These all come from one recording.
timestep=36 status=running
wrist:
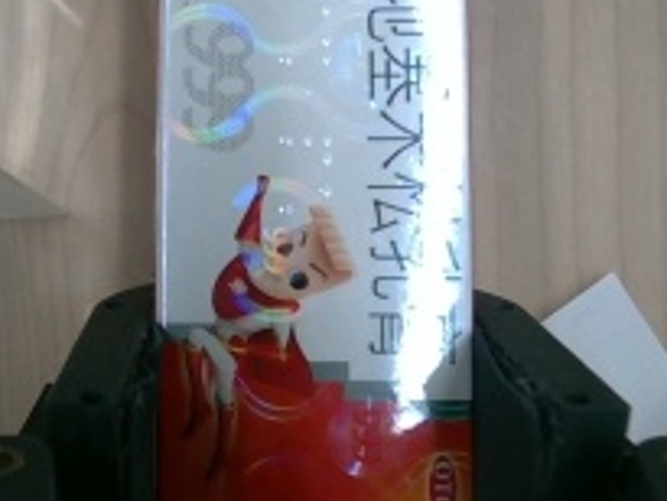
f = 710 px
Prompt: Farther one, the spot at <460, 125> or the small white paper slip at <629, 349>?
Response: small white paper slip at <629, 349>

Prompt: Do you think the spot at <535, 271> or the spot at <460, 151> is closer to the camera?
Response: spot at <460, 151>

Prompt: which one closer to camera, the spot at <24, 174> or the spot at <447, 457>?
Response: spot at <447, 457>

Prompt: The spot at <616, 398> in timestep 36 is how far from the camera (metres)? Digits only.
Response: 0.078

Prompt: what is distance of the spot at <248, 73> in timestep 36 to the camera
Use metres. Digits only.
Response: 0.095

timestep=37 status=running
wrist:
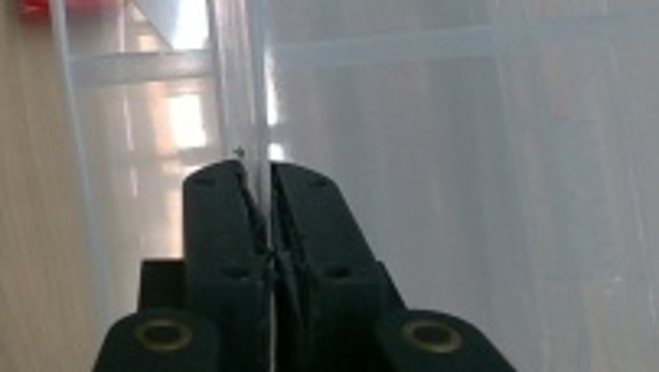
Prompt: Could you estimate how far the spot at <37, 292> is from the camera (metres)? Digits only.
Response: 0.256

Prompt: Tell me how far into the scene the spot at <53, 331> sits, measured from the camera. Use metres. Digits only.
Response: 0.258

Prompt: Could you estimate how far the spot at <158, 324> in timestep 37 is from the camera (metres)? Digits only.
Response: 0.072

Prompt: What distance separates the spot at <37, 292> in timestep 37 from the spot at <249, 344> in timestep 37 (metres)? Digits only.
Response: 0.203

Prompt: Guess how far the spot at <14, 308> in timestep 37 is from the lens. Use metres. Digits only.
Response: 0.252

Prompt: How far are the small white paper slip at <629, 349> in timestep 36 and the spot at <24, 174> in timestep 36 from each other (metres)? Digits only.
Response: 0.127

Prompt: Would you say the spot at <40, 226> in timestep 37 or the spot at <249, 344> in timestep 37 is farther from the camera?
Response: spot at <40, 226> in timestep 37

